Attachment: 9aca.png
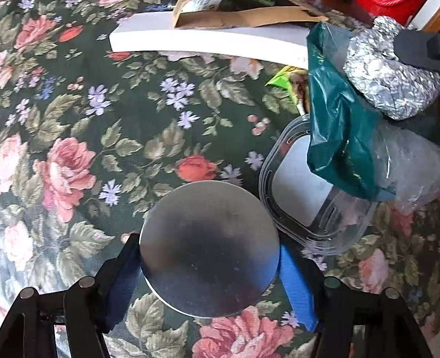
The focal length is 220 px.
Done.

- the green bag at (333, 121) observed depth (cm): 10
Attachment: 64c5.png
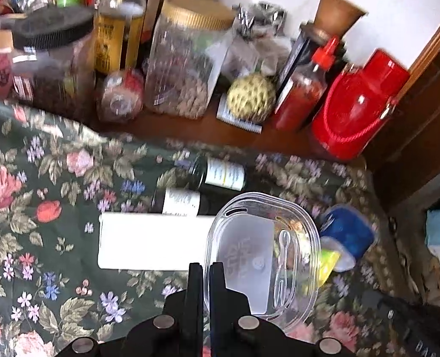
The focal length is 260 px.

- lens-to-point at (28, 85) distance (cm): 21
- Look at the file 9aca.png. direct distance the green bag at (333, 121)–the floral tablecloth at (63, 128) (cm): 17
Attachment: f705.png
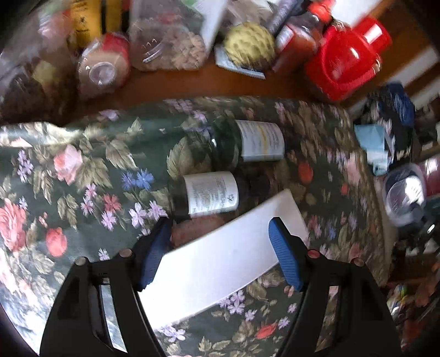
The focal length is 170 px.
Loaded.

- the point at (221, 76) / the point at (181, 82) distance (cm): 5
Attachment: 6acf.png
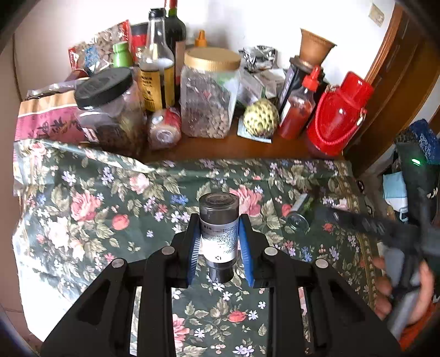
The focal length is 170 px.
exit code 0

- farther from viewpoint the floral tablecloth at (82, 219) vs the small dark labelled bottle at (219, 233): floral tablecloth
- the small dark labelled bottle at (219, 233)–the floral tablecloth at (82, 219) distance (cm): 24
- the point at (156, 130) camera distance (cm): 26
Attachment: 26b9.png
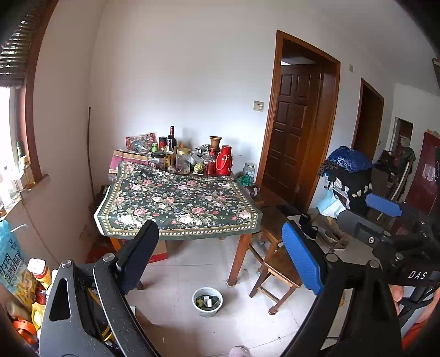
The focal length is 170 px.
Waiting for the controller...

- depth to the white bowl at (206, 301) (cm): 85
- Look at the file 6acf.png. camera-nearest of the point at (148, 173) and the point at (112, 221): point at (112, 221)
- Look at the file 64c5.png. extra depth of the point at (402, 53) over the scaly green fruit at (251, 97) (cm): 24
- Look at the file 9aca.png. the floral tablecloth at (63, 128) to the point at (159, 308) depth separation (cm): 2
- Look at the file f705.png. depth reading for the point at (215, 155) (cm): 14
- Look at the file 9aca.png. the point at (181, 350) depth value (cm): 10
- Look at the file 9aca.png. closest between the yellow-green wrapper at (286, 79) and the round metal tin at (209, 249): round metal tin
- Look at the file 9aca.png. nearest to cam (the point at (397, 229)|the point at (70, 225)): point at (70, 225)
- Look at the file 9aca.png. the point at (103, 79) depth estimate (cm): 14
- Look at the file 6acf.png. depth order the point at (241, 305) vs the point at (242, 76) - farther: point at (242, 76)
